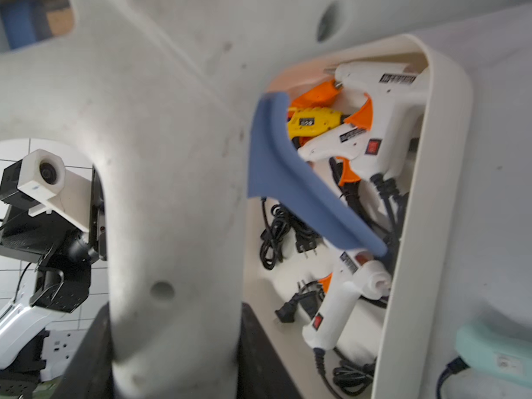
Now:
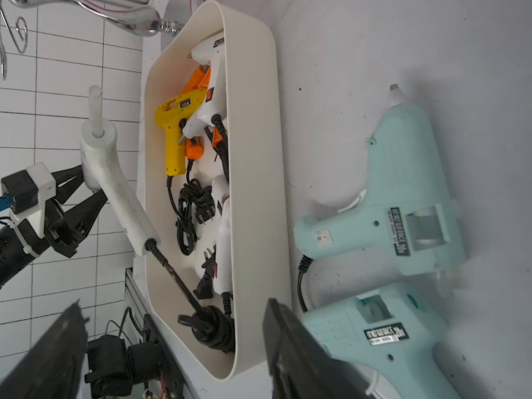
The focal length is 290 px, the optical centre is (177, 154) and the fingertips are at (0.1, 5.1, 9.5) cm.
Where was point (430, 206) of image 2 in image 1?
out of view
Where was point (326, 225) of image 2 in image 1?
[521, 355]
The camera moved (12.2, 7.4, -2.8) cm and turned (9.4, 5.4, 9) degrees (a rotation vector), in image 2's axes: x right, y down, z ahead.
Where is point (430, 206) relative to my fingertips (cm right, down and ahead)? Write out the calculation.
Match in image 1: out of view, so can't triangulate
Depth by eye ≈ 17.9 cm
Right of the camera ≈ 15.7 cm
Down from the camera ≈ 3.0 cm
From the fingertips = (right, down, depth) - fingertips = (15.7, 3.0, 17.9) - (0.1, 5.1, 9.5) = (15.6, -2.1, 8.4) cm
Between the fingers? no
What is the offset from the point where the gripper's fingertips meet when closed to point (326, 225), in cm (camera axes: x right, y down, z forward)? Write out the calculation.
Match in image 1: (521, 355)
Lens distortion: small
Corrected for the turn = (521, 355) rotated by (-9.4, -5.4, -9) degrees = (525, 348)
Disparity in x = 525 - 326 = 199 px
Pixels from centre = 525 - 177 = 348 px
Depth = (focal length · move right - pixels from centre · move ahead) / disparity = (290 · 12.2 - 348 · (-2.8)) / 199 = (3538 - (-974.4)) / 199 = 4512.4 / 199 = 22.7 cm
Right of the camera ≈ 11.8 cm
Down from the camera ≈ 5.2 cm
From the fingertips = (right, down, depth) - fingertips = (11.8, 5.2, 22.7) - (0.1, 5.1, 9.5) = (11.7, 0.1, 13.2) cm
Between the fingers? no
